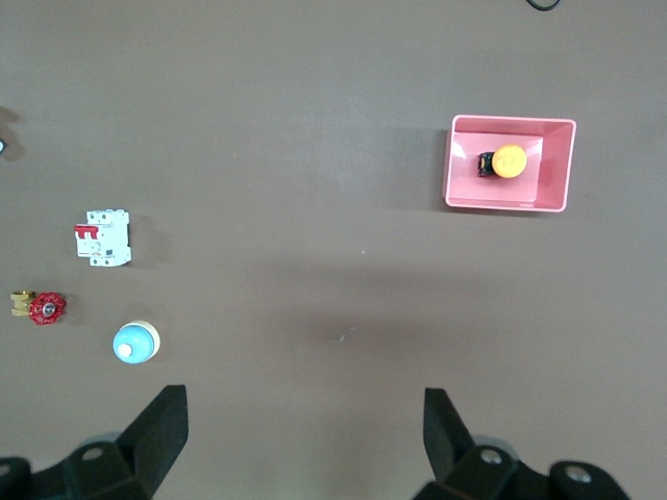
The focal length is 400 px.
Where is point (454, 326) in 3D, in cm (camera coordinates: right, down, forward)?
(17.3, 10.9, 58.8)

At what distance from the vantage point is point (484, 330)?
58.5 cm

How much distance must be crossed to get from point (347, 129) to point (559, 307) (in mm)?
393

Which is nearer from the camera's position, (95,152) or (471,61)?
(471,61)

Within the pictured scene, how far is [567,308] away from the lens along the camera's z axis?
22.51 inches

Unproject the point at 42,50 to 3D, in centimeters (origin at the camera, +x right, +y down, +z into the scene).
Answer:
(-42.1, -28.8, 57.2)

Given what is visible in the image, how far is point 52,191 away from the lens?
0.603m

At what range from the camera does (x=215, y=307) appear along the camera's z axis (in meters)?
0.612

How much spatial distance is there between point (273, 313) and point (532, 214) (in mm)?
396

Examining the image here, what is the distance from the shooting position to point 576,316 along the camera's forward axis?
57.2 centimetres

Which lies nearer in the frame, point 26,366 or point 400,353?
point 400,353

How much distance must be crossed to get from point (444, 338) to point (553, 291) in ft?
0.550

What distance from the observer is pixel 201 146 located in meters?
0.577

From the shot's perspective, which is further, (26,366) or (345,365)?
(26,366)

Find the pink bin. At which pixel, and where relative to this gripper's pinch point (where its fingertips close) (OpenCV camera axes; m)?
(459, 192), offset (0.181, -0.142, 0.394)

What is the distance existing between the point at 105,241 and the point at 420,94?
0.478 meters

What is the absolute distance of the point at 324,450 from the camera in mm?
634

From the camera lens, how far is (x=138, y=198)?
0.595 meters
